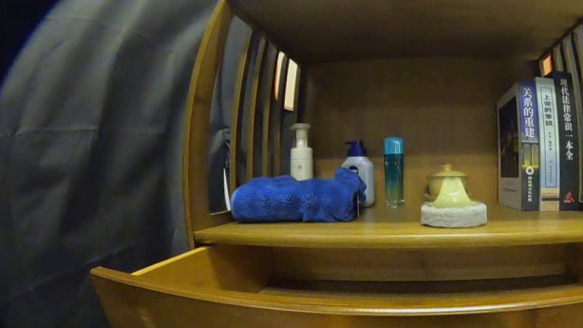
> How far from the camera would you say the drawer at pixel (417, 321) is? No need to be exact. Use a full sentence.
The image puts the drawer at pixel (417, 321) at a depth of 120 mm.
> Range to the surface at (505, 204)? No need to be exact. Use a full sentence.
The camera sees the surface at (505, 204) at a depth of 459 mm.
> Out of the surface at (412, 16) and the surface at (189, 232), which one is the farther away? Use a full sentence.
Between the surface at (412, 16) and the surface at (189, 232), the greater distance from the camera belongs to the surface at (412, 16).
